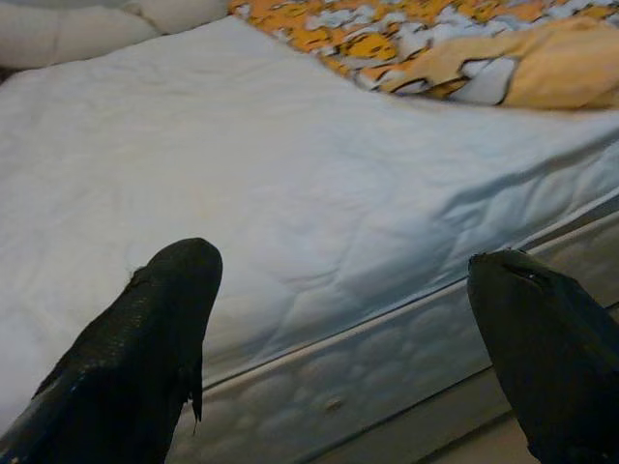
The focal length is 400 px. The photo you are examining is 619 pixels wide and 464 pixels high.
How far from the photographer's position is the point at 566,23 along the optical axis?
0.619 m

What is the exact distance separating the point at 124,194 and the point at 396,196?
36.6 cm

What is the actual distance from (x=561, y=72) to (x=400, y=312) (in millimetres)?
387

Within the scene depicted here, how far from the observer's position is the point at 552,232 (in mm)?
492

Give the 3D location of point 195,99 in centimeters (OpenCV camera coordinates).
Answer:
(-23.0, -26.4, 77.4)

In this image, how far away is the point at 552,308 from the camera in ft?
0.226

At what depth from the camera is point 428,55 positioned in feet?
1.864

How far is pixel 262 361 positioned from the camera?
411mm

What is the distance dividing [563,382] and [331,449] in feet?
1.872

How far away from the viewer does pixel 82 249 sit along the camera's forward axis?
1.527ft

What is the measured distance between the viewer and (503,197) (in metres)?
0.462

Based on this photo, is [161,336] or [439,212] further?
[439,212]

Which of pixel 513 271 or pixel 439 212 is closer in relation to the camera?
pixel 513 271

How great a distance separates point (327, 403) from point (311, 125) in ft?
1.298

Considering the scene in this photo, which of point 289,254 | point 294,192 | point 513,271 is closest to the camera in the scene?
point 513,271

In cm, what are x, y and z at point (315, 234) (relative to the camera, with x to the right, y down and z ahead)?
(0.3, 0.1, 43.7)

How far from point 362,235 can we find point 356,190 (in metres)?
0.070

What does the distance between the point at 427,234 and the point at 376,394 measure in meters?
0.233

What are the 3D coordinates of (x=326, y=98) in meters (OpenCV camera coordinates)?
(0.023, -0.230, 0.673)

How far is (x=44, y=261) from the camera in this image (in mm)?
458

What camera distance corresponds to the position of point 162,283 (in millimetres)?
75

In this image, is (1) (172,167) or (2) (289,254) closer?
(2) (289,254)

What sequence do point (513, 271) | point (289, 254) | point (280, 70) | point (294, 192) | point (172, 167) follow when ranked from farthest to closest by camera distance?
1. point (280, 70)
2. point (172, 167)
3. point (294, 192)
4. point (289, 254)
5. point (513, 271)
